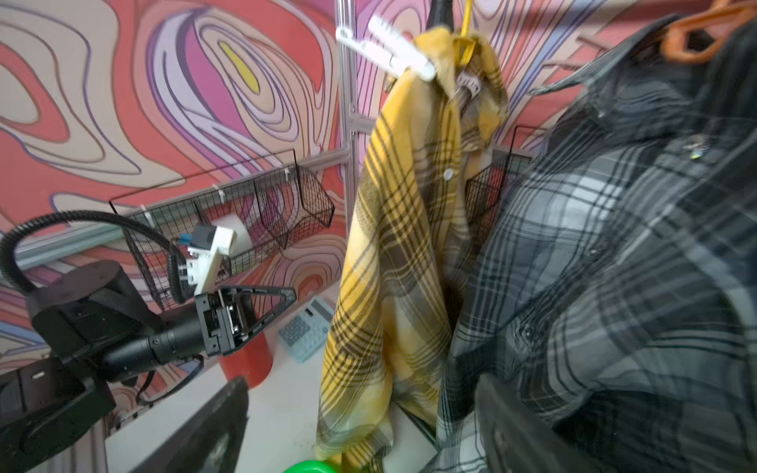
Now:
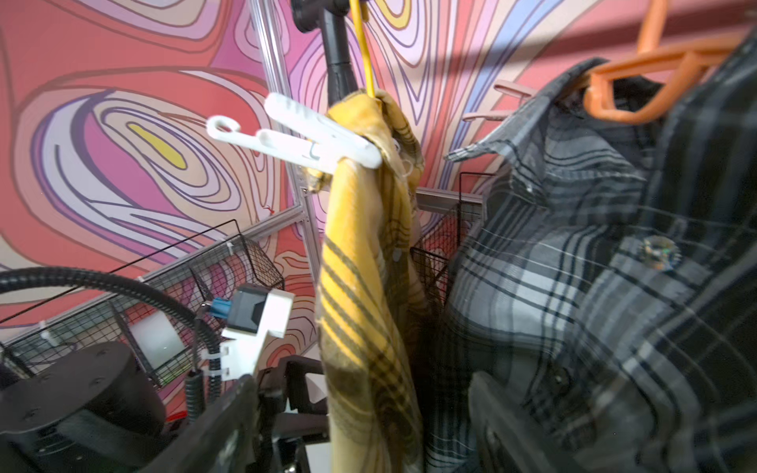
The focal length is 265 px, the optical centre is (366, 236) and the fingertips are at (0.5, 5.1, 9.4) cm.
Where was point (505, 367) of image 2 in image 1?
[545, 258]
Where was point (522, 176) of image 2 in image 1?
[596, 104]
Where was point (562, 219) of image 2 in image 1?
[623, 137]
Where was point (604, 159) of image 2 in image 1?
[664, 96]
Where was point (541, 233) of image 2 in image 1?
[603, 150]
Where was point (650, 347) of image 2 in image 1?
[672, 206]
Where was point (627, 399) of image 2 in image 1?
[647, 244]
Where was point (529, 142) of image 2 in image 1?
[607, 79]
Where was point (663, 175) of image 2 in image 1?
[708, 86]
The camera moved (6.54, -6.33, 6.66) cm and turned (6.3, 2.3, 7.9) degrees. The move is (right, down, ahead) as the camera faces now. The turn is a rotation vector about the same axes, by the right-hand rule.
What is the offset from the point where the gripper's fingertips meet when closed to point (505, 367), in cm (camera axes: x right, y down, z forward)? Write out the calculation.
In image 1: (545, 258)
Lens distortion: small
Without the rotation = (545, 258) rotated by (-6.3, -2.3, -7.9) degrees = (535, 263)
Parallax in y = 263 − 367 = -104 px
Pixels from centre = 263 − 236 = 27 px
Depth = (focal length × move down − pixels from centre × move ahead) ÷ parallax = (265 × (-6.33) − 27 × 6.66) ÷ (-104) = (-1677.45 − 179.82) ÷ (-104) = -1857.27 ÷ (-104) = 17.9 cm
Right of the camera ≈ 9.5 cm
Down from the camera ≈ 8.3 cm
Offset = (right, down, depth) − fingertips = (9.5, 8.3, 17.9) − (0.5, 5.1, 9.4) = (9.0, 3.2, 8.5) cm
Between the fingers? no
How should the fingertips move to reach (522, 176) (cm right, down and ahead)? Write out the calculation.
In image 1: (596, 104)
Lens distortion: small, but non-square pixels can throw off triangulation
Estimated depth ≈ 15.3 cm
Right of the camera ≈ 9.1 cm
Down from the camera ≈ -3.2 cm
Offset = (right, down, depth) − fingertips = (9.1, -3.2, 15.3) − (0.5, 5.1, 9.4) = (8.6, -8.3, 5.9) cm
Between the fingers? no
